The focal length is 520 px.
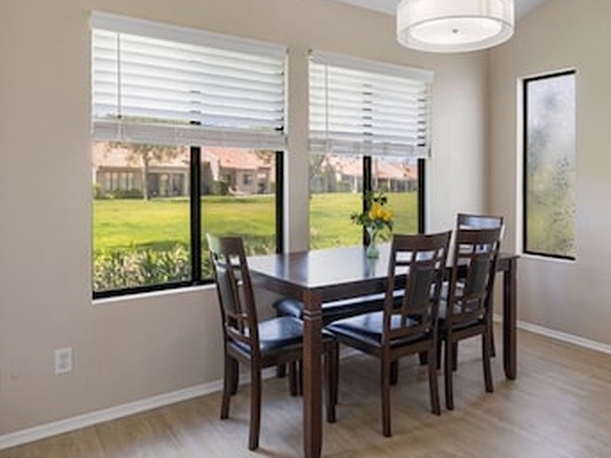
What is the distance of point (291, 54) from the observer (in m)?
3.46

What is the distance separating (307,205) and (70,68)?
64.6 inches

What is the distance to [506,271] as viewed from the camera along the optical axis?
3.35 m

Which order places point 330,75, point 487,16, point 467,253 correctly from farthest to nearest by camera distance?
point 330,75, point 467,253, point 487,16

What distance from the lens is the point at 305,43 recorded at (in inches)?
139

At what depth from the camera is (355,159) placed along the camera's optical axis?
3.98 m

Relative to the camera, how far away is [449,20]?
7.20 ft

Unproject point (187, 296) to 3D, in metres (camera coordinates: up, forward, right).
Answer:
(-0.39, 3.22, -0.68)

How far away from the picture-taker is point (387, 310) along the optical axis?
2.65 metres

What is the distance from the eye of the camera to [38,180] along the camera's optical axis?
9.00 feet

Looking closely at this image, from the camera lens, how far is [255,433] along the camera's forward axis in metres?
2.61

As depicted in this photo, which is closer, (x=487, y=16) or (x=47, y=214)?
(x=487, y=16)

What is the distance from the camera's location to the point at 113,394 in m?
3.03

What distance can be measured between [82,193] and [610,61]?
3597 mm

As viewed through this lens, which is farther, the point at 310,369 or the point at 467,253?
the point at 467,253

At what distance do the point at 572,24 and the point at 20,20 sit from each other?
12.1ft

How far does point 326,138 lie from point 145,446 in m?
2.15

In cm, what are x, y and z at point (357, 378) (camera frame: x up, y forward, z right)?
(-96, 350, 35)

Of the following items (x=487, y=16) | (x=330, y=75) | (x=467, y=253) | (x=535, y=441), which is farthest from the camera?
(x=330, y=75)

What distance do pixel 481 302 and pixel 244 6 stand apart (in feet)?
7.68

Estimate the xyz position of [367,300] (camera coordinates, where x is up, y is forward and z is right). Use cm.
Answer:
(-45, 341, 41)

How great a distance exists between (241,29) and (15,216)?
1658mm
